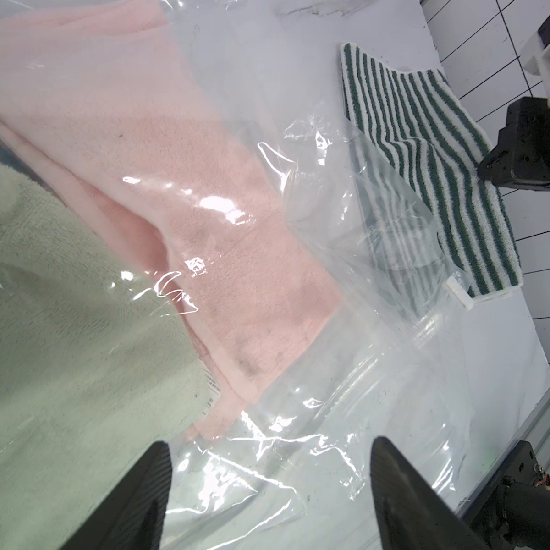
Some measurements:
Please give the horizontal and the vertical move that line up the jaws with the pink towel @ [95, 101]. Give it in cm. No need to be exact.
Just 11 cm to the left and 9 cm up.
I need the approach-axis distance from the fingertips to the pink towel. Give it in cm. No need to be exact.
Still 18 cm.
